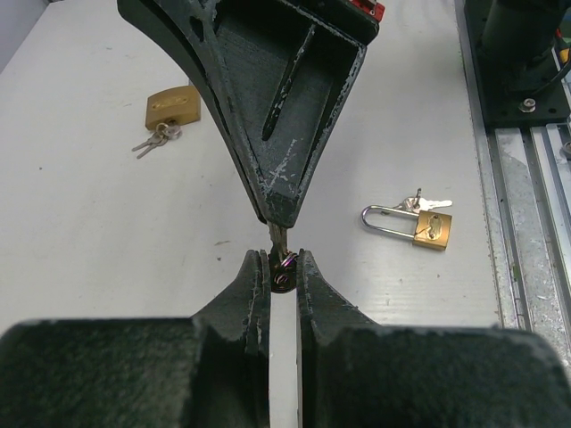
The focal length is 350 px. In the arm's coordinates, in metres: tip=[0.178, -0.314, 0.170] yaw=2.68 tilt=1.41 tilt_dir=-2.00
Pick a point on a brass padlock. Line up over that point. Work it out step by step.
Brass padlock: pixel (175, 104)
Spot straight below the gripper: (286, 259)
Error right in the image: about -0.166 m
Error up in the image: about 0.266 m
Image right, in the arm's axes = (cos(yaw), sin(yaw)) = (cos(2.68), sin(2.68)) = (-0.895, 0.445)
Image up, in the arm's axes = (-sin(yaw), cos(yaw)) = (-0.445, -0.895)
Move = error right * image right + error up * image up = -0.166 * (-0.895, 0.445) + 0.266 * (-0.445, -0.895) = (0.030, -0.312) m
Goal = tip + move = (0.178, -0.314) + (0.030, -0.312) = (0.208, -0.626) m
Length of the move = sqrt(0.030^2 + (-0.312)^2) = 0.313 m
Lined up already (within 0.02 m)? 0.313 >= 0.02, so no
